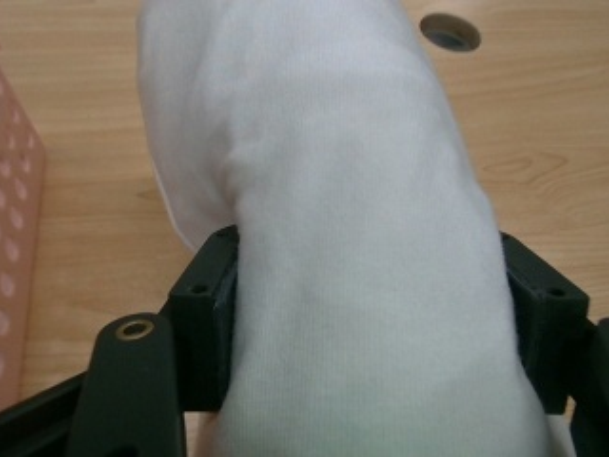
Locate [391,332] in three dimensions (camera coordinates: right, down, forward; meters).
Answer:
(0.012, 0.014, 0.055)

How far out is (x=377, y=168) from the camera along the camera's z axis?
0.064 meters

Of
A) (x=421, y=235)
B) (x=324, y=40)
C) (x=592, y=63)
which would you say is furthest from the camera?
(x=592, y=63)

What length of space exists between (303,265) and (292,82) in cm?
3.7

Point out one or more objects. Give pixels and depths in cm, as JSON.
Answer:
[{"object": "white cloth roll", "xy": [339, 219], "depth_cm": 6.2}]

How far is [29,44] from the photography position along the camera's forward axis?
0.866 ft

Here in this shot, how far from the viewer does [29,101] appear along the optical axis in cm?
23.9

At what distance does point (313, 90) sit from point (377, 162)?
0.020 m

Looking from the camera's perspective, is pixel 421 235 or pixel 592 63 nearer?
pixel 421 235

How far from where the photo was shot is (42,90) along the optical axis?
245 millimetres

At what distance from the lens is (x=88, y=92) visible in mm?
248

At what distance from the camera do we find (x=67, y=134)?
9.05 inches

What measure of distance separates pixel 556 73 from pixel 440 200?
319mm

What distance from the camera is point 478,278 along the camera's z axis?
0.060 m

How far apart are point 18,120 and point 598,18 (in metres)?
0.449

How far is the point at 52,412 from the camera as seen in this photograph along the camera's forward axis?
0.063 meters

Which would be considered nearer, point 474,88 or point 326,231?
point 326,231

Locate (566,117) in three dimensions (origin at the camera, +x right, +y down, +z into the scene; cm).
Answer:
(18.4, -7.8, 28.0)
